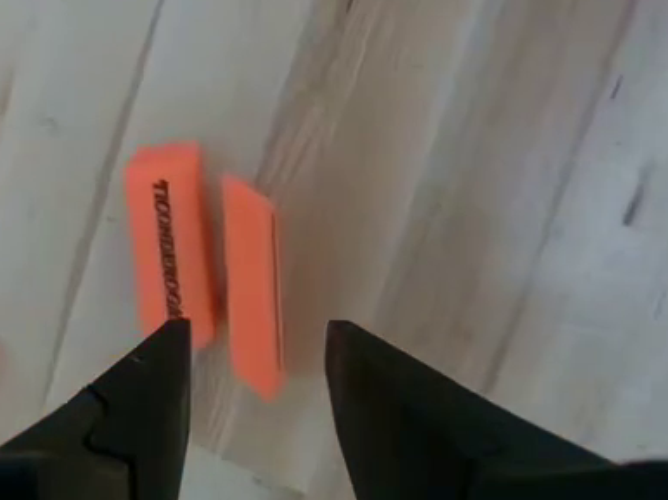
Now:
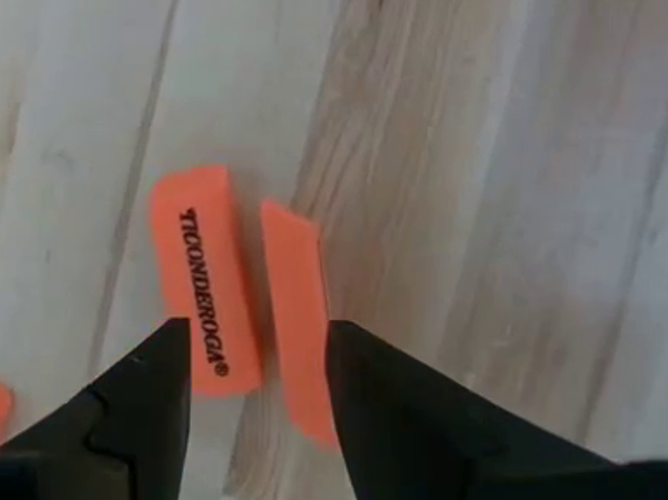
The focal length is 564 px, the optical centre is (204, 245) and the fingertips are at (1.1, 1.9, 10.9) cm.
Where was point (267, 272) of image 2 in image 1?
[226, 242]
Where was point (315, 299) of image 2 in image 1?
[266, 269]
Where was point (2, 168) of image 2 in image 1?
out of view
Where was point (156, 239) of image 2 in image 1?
[130, 205]
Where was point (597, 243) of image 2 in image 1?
[510, 241]
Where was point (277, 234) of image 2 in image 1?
[238, 210]
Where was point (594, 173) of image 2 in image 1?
[513, 181]
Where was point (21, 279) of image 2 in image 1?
[4, 229]
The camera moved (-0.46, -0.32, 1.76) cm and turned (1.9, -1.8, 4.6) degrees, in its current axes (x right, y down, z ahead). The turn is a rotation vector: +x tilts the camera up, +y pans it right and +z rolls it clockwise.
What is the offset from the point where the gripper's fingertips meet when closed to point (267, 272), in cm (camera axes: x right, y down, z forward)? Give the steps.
Same point in image 1: (226, 242)
Lens distortion: small
Corrected for the turn = (226, 242) rotated by (-1.9, 1.8, -4.6) degrees = (244, 258)
Disparity in x = 244 − 267 = -23 px
Pixels from centre = 244 − 204 = 40 px
Depth = (focal length × move right − pixels from centre × move ahead) / disparity = (564 × (-0.46) − 40 × 1.76) / (-23) = (-259.44 − 70.4) / (-23) = -329.84 / (-23) = 14.3 cm
Right of the camera = (x − centre x) × depth / focal length = (267 − 204) × 14.3 / 564 = 1.6 cm
Down from the camera = (y − centre y) × depth / focal length = (272 − 245) × 14.3 / 564 = 0.7 cm
From the fingertips = (right, down, depth) − fingertips = (1.6, 0.7, 14.3) − (1.1, 1.9, 10.9) = (0.5, -1.2, 3.4) cm
Would the fingertips close on that exact spot? no
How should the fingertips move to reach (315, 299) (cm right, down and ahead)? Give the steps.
Same point in image 1: (266, 269)
Lens distortion: small
Corrected for the turn = (266, 269) rotated by (-1.9, 1.8, -4.6) degrees = (287, 282)
Disparity in x = 287 − 315 = -28 px
Pixels from centre = 287 − 204 = 83 px
Depth = (focal length × move right − pixels from centre × move ahead) / disparity = (564 × (-0.46) − 83 × 1.76) / (-28) = (-259.44 − 146.08) / (-28) = -405.52 / (-28) = 14.5 cm
Right of the camera = (x − centre x) × depth / focal length = (315 − 204) × 14.5 / 564 = 2.9 cm
Down from the camera = (y − centre y) × depth / focal length = (299 − 245) × 14.5 / 564 = 1.4 cm
From the fingertips = (right, down, depth) − fingertips = (2.9, 1.4, 14.5) − (1.1, 1.9, 10.9) = (1.8, -0.5, 3.6) cm
Would the fingertips close on that exact spot? no
